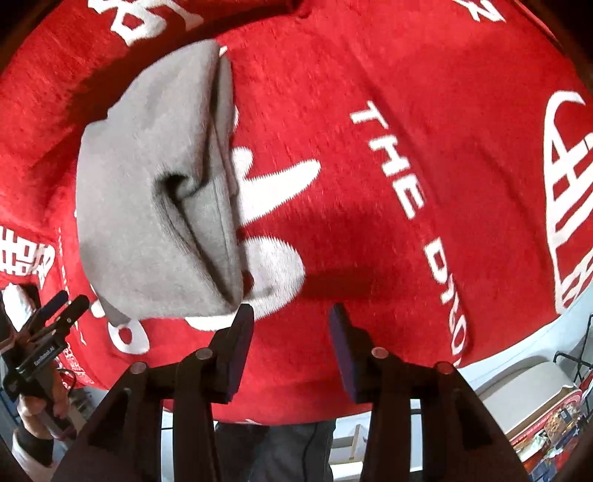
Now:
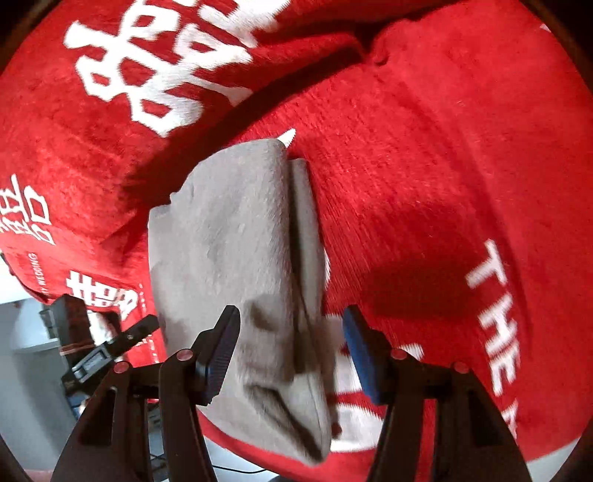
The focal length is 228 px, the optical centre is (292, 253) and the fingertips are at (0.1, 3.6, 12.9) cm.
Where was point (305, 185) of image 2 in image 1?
[228, 78]
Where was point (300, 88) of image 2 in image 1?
[238, 25]
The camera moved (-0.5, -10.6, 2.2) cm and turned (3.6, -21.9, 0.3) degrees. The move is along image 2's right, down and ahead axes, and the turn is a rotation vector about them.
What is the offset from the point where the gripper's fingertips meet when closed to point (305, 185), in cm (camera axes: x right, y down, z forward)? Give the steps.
Match in image 1: (228, 78)
Lens distortion: too large to triangulate
Depth ≈ 14.7 cm
Right of the camera = (x - centre x) × depth / focal length = (305 - 292) × 14.7 / 228 = 0.8 cm
Down from the camera = (y - centre y) × depth / focal length = (185 - 253) × 14.7 / 228 = -4.4 cm
From the fingertips = (right, down, depth) - fingertips = (0.8, -4.4, 14.7) - (0.1, 3.6, 12.9) = (0.7, -8.0, 1.8) cm
Is that point where the fingertips would close? no
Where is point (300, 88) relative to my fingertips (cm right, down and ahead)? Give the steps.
Match in image 1: (238, 25)
Lens distortion: too large to triangulate
Depth ≈ 15.6 cm
Right of the camera ≈ 0.7 cm
Down from the camera ≈ -14.0 cm
From the fingertips = (right, down, depth) - fingertips = (0.7, -14.0, 15.6) - (0.1, 3.6, 12.9) = (0.6, -17.6, 2.7) cm
Is that point where the fingertips would close? no
